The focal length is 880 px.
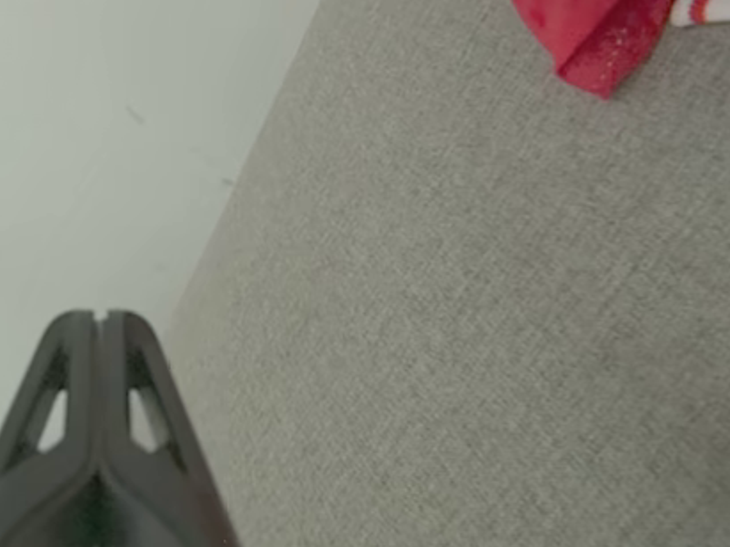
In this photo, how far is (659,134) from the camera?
0.204m

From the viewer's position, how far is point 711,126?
0.195 metres

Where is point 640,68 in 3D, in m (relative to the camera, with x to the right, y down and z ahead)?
(0.057, -0.045, 0.214)

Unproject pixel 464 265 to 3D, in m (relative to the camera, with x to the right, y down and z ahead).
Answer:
(0.024, -0.002, 0.243)

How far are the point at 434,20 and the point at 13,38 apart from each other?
1.336 feet

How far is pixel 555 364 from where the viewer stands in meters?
0.206

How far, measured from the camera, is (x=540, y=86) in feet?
0.792

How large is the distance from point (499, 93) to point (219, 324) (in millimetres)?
204

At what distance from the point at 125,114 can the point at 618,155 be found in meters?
0.499

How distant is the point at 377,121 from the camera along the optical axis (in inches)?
12.47

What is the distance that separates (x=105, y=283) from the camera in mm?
690

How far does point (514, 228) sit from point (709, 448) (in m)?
0.075

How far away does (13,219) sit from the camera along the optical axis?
64.9cm

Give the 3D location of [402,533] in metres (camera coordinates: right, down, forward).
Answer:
(0.008, 0.066, 0.233)

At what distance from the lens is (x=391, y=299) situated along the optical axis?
0.270 meters

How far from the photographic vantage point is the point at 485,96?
10.26 inches

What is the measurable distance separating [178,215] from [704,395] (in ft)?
1.824

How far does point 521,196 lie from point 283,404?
0.125 m
